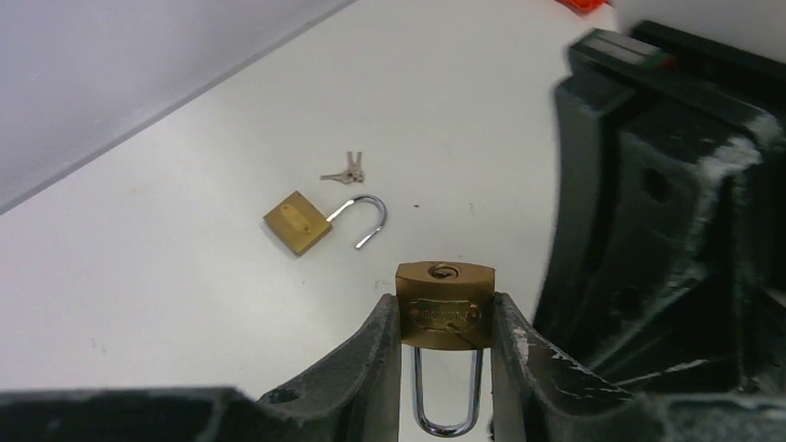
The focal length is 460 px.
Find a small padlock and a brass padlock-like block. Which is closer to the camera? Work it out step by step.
Small padlock: at (298, 223), depth: about 52.2 cm
Brass padlock-like block: at (446, 289), depth: about 13.7 cm
Compare the depths: 13.7 < 52.2
Answer: brass padlock-like block
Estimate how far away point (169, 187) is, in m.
0.573
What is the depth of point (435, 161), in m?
0.563
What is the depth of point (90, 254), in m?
0.538
